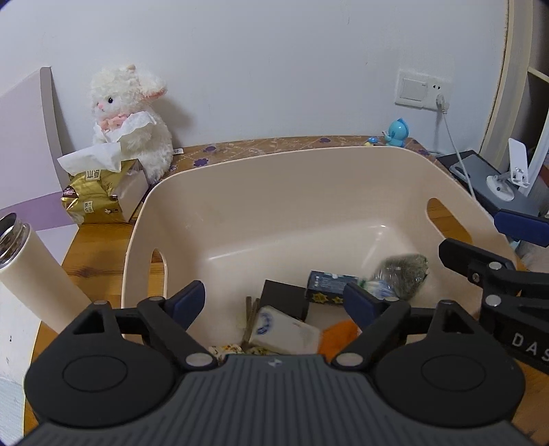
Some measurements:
<question>How far is the black box near [284, 297] from me, looking through this camera?</question>
<answer>8.9 inches</answer>
<question>Which is the closer of the two, the gold tissue pack near [103, 192] or the beige plastic bin near [212, 192]?</question>
<answer>the beige plastic bin</answer>
<question>Find the depth of the dark blue starred box near [325, 286].</question>
<answer>9.5 inches</answer>
<question>What's the distance from my viewpoint to the white plush lamb near [132, 117]?</question>
<answer>14.0 inches</answer>
<question>Is the point at [392, 305] farther from the camera than the point at [287, 176], or is it the other way around?</question>
<answer>the point at [287, 176]</answer>
<question>Depth estimate for the point at [463, 157], please.</question>
<answer>22.5 inches</answer>
